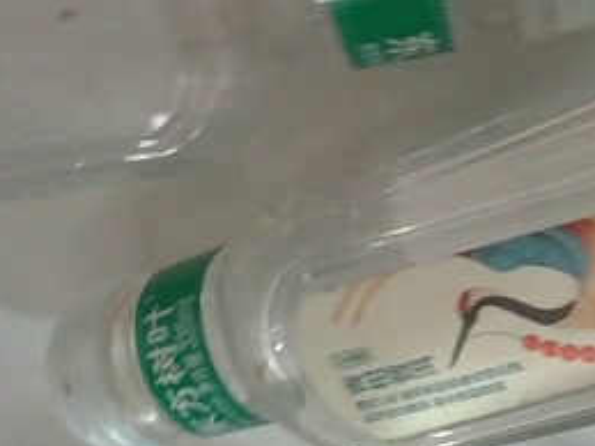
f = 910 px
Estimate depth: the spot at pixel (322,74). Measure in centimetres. 20.1
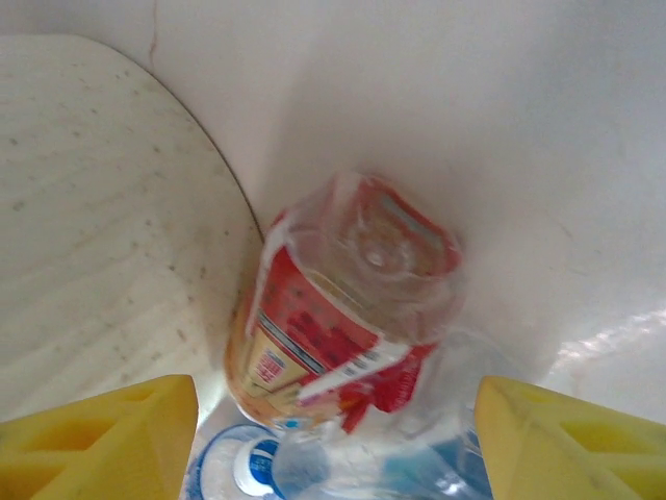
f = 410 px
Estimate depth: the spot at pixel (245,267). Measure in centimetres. 18.2
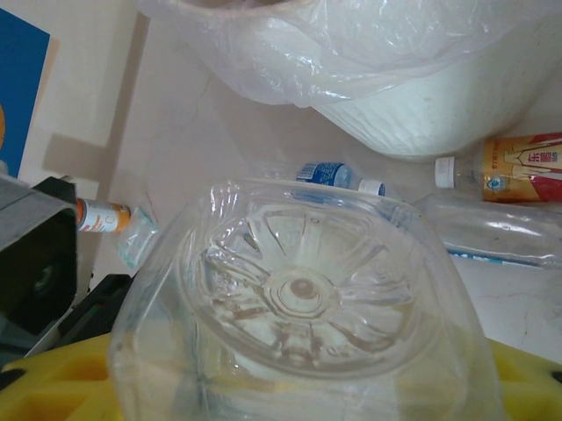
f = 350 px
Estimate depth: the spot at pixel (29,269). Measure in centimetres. 9.0
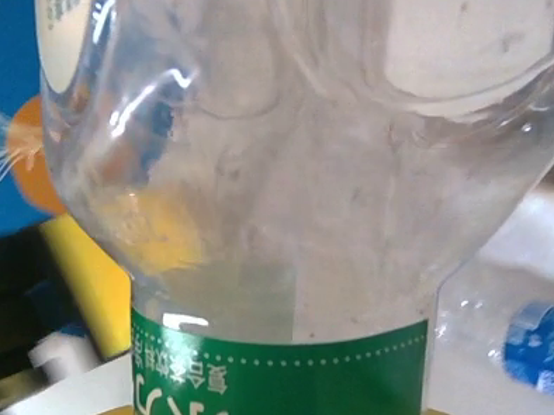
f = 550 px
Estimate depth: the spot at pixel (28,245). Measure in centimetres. 21.3
